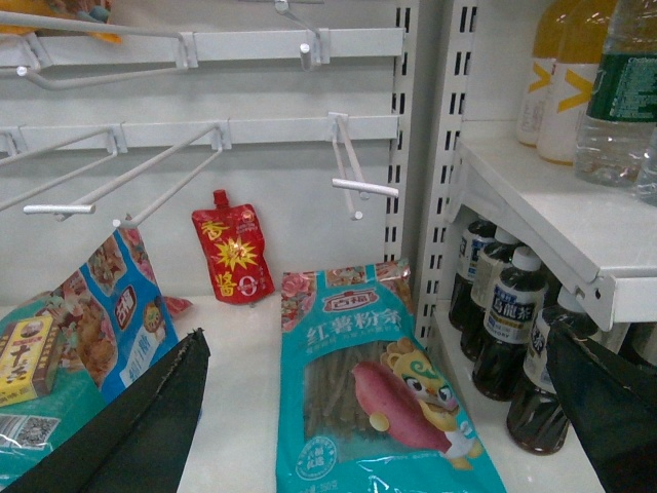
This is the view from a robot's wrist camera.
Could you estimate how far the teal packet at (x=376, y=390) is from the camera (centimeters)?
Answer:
Approximately 42.7 cm.
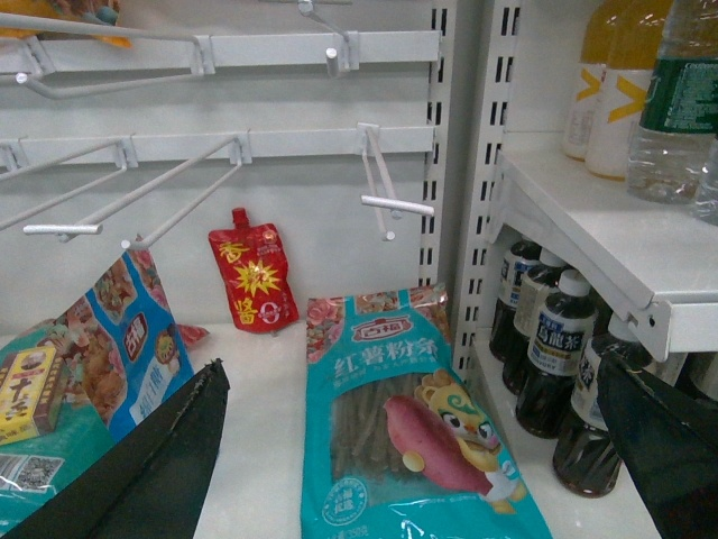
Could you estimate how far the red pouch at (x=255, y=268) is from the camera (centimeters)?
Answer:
Approximately 61.0 cm.
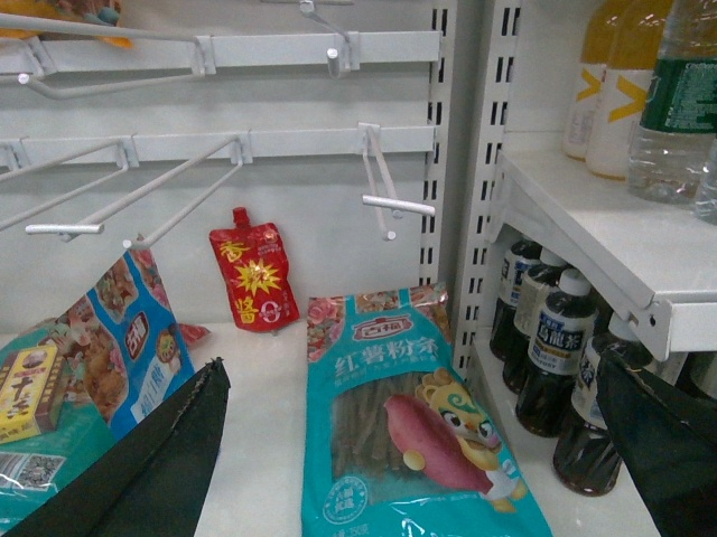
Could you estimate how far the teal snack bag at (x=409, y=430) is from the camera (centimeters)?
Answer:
Approximately 42.3 cm.
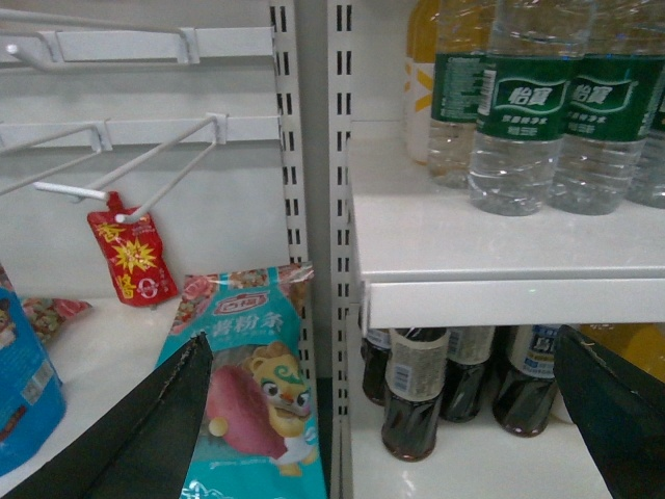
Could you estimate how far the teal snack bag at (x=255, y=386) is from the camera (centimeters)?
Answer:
Approximately 44.2 cm.
